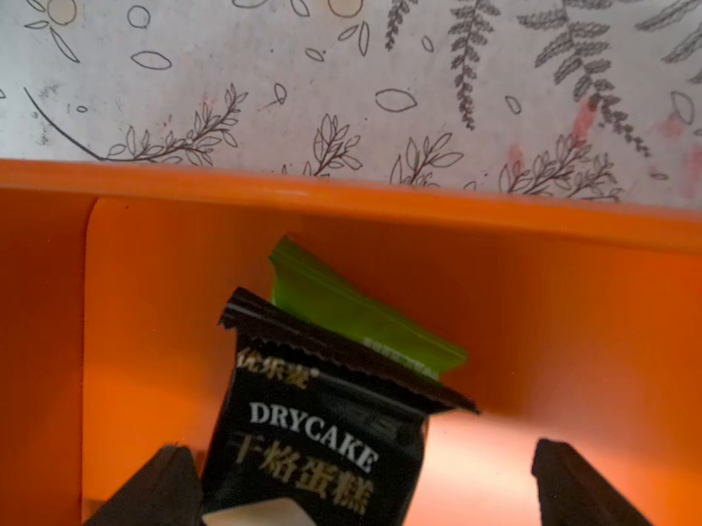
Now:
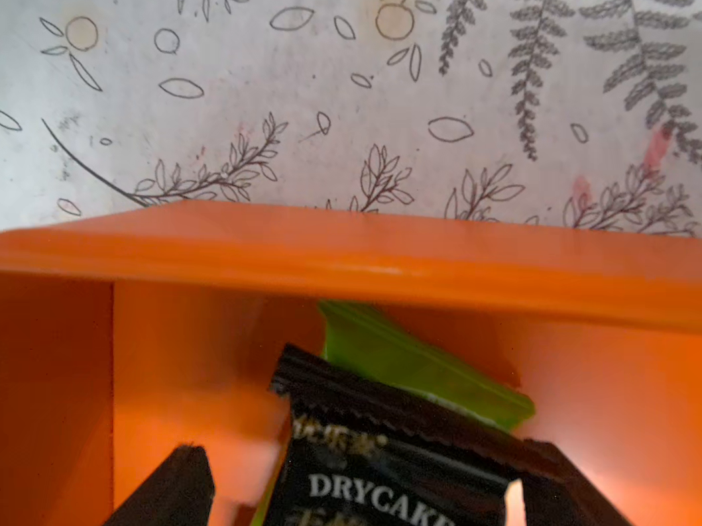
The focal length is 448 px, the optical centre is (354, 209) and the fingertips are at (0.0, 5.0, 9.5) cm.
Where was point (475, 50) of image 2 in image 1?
[418, 27]
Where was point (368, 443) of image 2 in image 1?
[303, 375]
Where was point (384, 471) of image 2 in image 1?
[316, 402]
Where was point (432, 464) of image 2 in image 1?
[359, 397]
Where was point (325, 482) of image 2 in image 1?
[264, 410]
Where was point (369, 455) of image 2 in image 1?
[303, 386]
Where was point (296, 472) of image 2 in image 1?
[238, 399]
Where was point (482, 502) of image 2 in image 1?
[403, 434]
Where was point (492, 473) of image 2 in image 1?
[412, 406]
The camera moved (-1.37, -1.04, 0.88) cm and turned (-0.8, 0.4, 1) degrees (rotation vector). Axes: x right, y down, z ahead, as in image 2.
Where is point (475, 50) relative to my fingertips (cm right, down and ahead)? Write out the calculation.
In image 1: (418, 27)
Lens distortion: small
With the camera's turn undone = (418, 27) rotated by (0.8, -0.4, -1) degrees = (412, 19)
Shift in x = 412 − 475 = -63 px
Pixels from centre = 412 − 354 = 58 px
Depth = (focal length × move right − pixels from centre × move ahead) ÷ shift = (448 × (-1.37) − 58 × 0.88) ÷ (-63) = (-613.76 − 51.04) ÷ (-63) = -664.8 ÷ (-63) = 10.6 cm
Right of the camera ≈ 2.9 cm
Down from the camera ≈ -3.5 cm
From the fingertips = (right, down, depth) − fingertips = (2.9, -3.5, 10.6) − (0.0, 5.0, 9.5) = (2.9, -8.5, 1.1) cm
Between the fingers? no
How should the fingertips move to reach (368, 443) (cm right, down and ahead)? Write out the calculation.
In image 1: (303, 375)
Lens distortion: small
With the camera's turn undone = (303, 375) rotated by (0.8, -0.4, -1) degrees = (303, 369)
Shift in y = 369 − 443 = -74 px
Pixels from centre = 369 − 209 = 160 px
Depth = (focal length × move down − pixels from centre × move ahead) ÷ shift = (448 × (-1.04) − 160 × 0.88) ÷ (-74) = (-465.92 − 140.8) ÷ (-74) = -606.72 ÷ (-74) = 8.2 cm
Right of the camera ≈ 0.3 cm
Down from the camera ≈ 4.0 cm
From the fingertips = (right, down, depth) − fingertips = (0.3, 4.0, 8.2) − (0.0, 5.0, 9.5) = (0.3, -1.0, -1.3) cm
Between the fingers? maybe
